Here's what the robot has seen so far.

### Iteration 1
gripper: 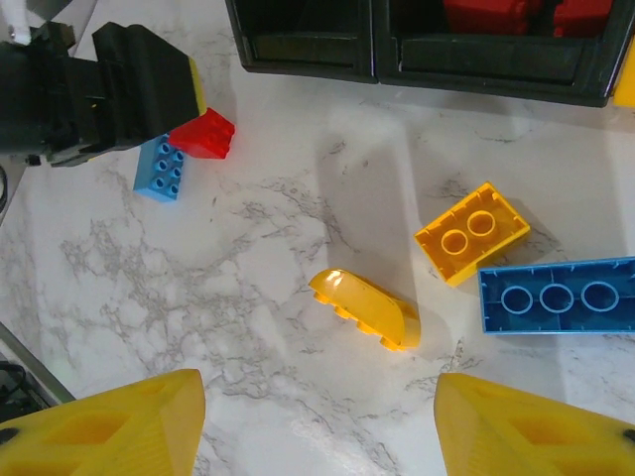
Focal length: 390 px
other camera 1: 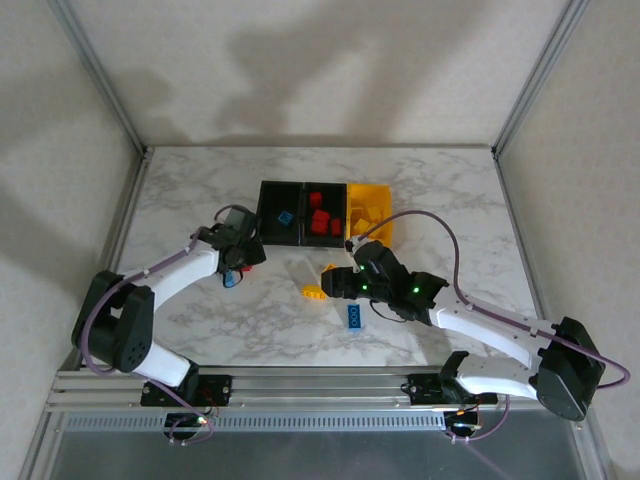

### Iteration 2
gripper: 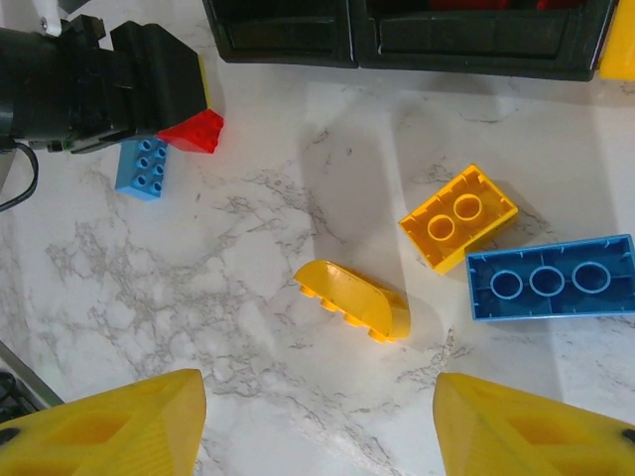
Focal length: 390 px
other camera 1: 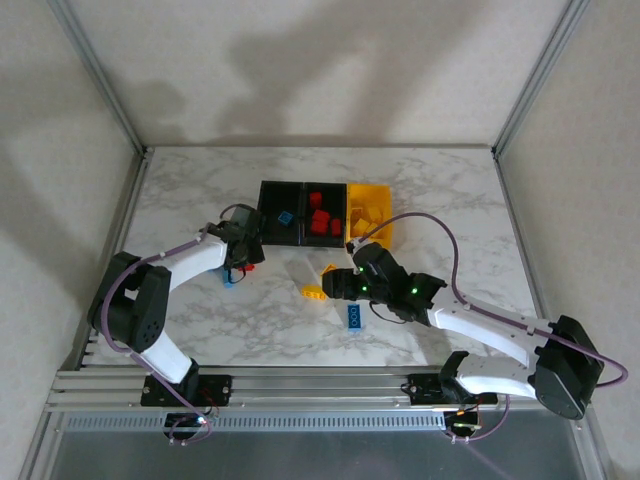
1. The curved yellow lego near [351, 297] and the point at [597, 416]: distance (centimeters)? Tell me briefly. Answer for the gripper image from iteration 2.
~13.4cm
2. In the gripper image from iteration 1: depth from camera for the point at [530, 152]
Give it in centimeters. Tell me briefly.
21.4cm or so.
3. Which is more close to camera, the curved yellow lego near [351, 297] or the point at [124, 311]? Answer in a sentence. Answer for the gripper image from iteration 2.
The curved yellow lego near [351, 297] is closest.
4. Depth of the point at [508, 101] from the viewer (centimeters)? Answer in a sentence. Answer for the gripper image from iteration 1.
It's roughly 22.6cm from the lens.
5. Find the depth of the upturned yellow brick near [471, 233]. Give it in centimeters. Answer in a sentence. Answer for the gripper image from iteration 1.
The depth is 19.9cm.
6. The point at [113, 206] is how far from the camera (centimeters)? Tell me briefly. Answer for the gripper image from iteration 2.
Looks like 37.5cm.
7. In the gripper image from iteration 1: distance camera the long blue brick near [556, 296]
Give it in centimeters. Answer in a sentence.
It's about 17.6cm away.
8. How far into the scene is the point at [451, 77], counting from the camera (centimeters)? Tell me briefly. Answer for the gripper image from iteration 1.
Close to 21.2cm.
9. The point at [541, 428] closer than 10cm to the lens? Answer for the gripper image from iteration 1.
Yes.
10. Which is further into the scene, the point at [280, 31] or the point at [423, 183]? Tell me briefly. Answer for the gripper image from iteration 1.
The point at [280, 31], by depth.
